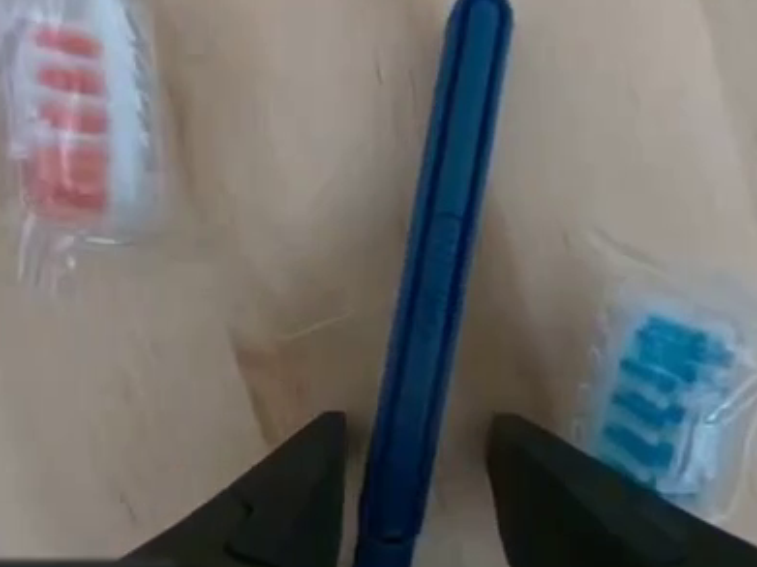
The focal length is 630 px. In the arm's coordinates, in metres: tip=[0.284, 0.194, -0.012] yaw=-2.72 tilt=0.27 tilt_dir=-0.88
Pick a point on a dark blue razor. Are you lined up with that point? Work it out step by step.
Dark blue razor: pixel (430, 289)
Going straight down, the gripper lands at: (433, 436)
Offset right in the image ≈ -0.001 m
Offset up in the image ≈ 0.027 m
Image right, in the arm's axes = (cos(yaw), sin(yaw)) = (cos(-2.72), sin(-2.72)) = (-0.912, -0.409)
Image up, in the arm's axes = (-sin(yaw), cos(yaw)) = (0.409, -0.912)
Move = offset right × image right + offset up × image up = -0.001 × (-0.912, -0.409) + 0.027 × (0.409, -0.912) = (0.012, -0.024) m
New position = tip + move = (0.284, 0.194) + (0.012, -0.024) = (0.296, 0.170) m
Distance to move = √(0.012² + (-0.024)²) = 0.027 m
Lined up (within 0.02 m)? 0.027 ≥ 0.02, so no
